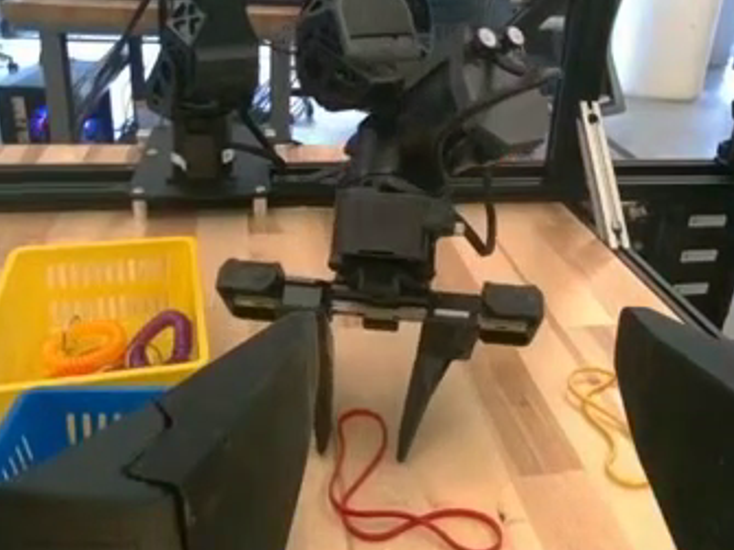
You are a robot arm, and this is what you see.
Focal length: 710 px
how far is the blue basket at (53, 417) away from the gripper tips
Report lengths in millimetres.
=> 287 millimetres.
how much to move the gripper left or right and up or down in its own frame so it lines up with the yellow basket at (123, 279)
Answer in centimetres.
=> Left: 20.1 centimetres, down: 14.2 centimetres.
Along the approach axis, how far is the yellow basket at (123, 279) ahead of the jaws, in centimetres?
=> 32.7 centimetres.
